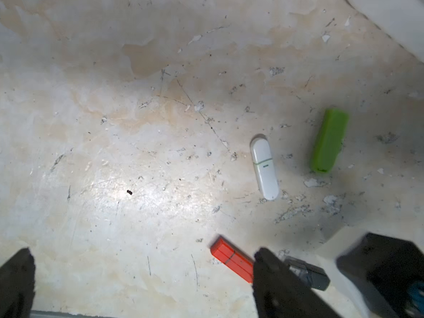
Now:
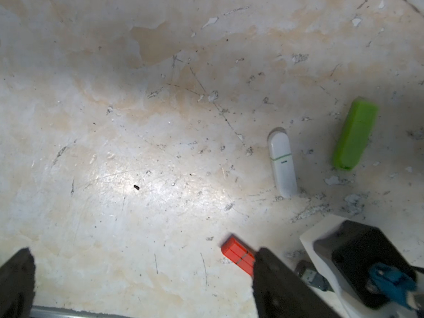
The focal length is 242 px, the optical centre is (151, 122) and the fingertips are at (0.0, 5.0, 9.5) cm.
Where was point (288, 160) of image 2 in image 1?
[269, 164]
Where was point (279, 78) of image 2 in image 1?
[259, 89]
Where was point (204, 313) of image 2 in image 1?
[196, 314]
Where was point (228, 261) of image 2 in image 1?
[217, 262]
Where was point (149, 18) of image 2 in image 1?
[139, 36]
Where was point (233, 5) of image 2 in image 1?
[214, 24]
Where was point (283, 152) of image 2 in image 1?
[264, 156]
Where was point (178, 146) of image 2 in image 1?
[168, 152]
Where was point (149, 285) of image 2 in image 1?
[143, 287]
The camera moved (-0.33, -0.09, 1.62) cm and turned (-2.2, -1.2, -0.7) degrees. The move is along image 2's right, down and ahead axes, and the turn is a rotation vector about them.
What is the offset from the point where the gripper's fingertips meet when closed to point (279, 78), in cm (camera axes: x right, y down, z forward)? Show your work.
Match in image 1: (259, 89)
Lens distortion: small
Without the rotation = (259, 89) rotated by (2.2, 1.2, 0.7) degrees = (266, 80)
Disparity in x = 266 - 279 = -13 px
Pixels from centre = 266 - 151 = 115 px
Depth = (focal length * move right - pixels from centre * move ahead) / disparity = (242 * (-0.33) - 115 * 1.62) / (-13) = (-79.86 - 186.3) / (-13) = -266.16 / (-13) = 20.5 cm
Right of the camera ≈ 10.9 cm
Down from the camera ≈ -3.5 cm
From the fingertips = (right, down, depth) - fingertips = (10.9, -3.5, 20.5) - (0.0, 5.0, 9.5) = (10.9, -8.5, 11.0) cm
Between the fingers? no
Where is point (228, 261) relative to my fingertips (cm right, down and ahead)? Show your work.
Match in image 1: (217, 262)
Lens distortion: small
Without the rotation = (217, 262) rotated by (2.2, 1.2, 0.7) degrees = (219, 251)
Disparity in y = 251 - 261 = -10 px
Pixels from centre = 251 - 122 = 129 px
Depth = (focal length * move down - pixels from centre * move ahead) / disparity = (242 * (-0.09) - 129 * 1.62) / (-10) = (-21.78 - 208.98) / (-10) = -230.76 / (-10) = 23.1 cm
Right of the camera ≈ 7.3 cm
Down from the camera ≈ 12.5 cm
From the fingertips = (right, down, depth) - fingertips = (7.3, 12.5, 23.1) - (0.0, 5.0, 9.5) = (7.3, 7.5, 13.6) cm
Between the fingers? no
